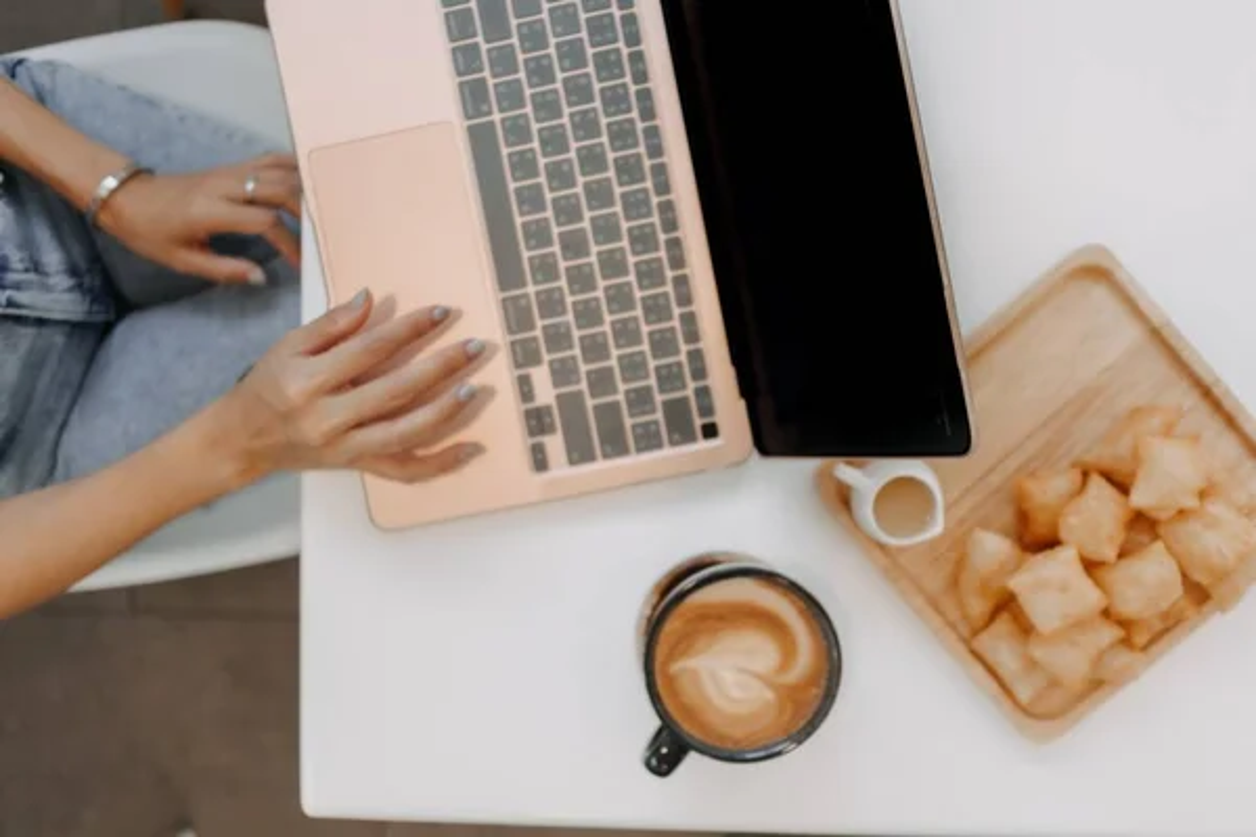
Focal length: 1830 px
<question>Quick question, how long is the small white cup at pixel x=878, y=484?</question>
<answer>2.4 in</answer>
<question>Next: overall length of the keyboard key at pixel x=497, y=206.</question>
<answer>3.6 in</answer>
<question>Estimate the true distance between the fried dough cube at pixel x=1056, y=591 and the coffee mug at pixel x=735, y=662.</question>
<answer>6.5 in</answer>
